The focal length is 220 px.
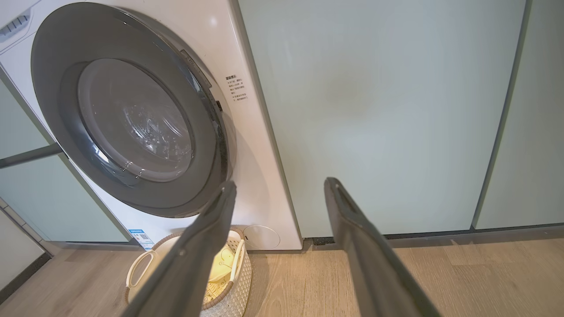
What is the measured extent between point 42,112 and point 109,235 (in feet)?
1.688

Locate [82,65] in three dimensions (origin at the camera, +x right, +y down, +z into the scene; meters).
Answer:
(-0.399, -0.218, 0.427)

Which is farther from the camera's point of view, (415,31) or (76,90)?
(76,90)

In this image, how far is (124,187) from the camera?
23.94 inches

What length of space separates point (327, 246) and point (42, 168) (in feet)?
3.174

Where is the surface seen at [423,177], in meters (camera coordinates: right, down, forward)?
(0.313, 0.010, 0.460)

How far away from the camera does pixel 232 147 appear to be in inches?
20.06

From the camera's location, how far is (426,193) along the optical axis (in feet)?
1.583

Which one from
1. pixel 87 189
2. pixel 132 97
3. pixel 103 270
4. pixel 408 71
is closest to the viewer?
pixel 408 71

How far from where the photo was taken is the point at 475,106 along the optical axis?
1.202 ft

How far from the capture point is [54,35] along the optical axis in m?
0.377

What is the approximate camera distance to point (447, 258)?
0.566m

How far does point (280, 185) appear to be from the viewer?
0.537m

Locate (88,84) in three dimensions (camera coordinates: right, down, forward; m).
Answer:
(-0.439, -0.204, 0.486)

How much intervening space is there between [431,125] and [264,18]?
0.352 metres

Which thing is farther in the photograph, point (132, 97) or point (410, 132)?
point (132, 97)

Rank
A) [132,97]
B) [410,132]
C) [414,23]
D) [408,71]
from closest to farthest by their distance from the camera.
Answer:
1. [414,23]
2. [408,71]
3. [410,132]
4. [132,97]

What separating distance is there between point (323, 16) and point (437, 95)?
23.7 cm

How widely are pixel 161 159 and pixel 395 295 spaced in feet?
2.035

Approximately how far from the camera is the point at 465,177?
0.444 meters

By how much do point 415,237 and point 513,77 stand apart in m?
0.404

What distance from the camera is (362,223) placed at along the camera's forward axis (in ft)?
0.263

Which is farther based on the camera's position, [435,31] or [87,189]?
[87,189]
